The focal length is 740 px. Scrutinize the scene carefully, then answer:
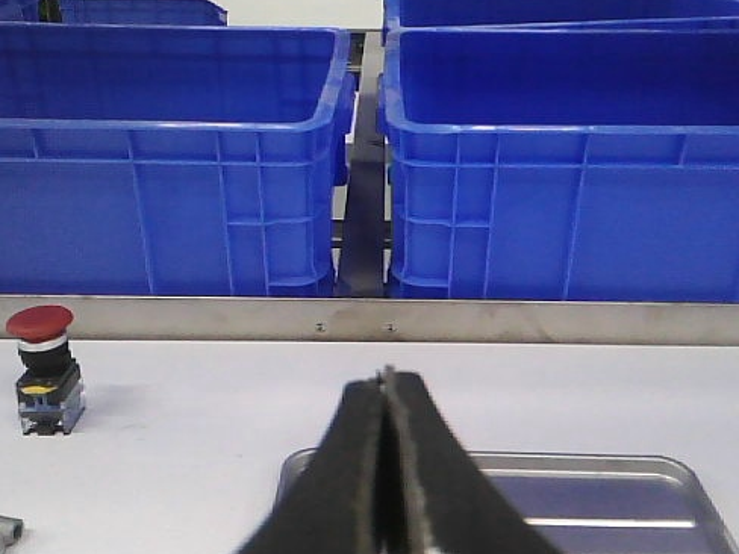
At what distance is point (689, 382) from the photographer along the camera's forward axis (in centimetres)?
54.1

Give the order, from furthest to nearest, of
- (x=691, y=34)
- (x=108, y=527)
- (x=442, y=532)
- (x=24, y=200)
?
(x=691, y=34) → (x=24, y=200) → (x=108, y=527) → (x=442, y=532)

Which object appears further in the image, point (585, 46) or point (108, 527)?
point (585, 46)

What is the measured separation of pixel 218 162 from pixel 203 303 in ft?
0.391

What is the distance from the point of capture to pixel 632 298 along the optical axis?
58.8cm

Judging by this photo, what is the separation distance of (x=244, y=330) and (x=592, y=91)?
46.0 cm

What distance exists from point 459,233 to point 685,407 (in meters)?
0.195

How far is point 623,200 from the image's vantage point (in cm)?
54.3

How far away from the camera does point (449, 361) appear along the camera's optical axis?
0.567m

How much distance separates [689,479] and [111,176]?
0.432 meters

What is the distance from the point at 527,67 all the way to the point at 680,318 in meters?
0.334

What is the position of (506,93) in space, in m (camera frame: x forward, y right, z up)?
(0.800, 0.149, 0.200)

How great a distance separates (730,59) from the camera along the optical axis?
0.771 metres

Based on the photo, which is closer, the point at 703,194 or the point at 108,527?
the point at 108,527

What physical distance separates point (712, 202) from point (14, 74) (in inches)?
28.18

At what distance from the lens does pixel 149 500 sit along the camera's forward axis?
42.8 cm

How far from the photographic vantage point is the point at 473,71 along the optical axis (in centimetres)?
79.0

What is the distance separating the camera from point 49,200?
564 mm

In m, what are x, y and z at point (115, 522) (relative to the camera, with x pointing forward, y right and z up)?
(0.411, -0.135, -0.131)

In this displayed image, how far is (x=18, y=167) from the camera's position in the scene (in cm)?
55.0

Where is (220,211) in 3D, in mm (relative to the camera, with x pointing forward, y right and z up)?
(562, -113, 50)

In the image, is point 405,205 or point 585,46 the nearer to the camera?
point 405,205

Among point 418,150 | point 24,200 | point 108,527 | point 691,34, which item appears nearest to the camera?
point 108,527
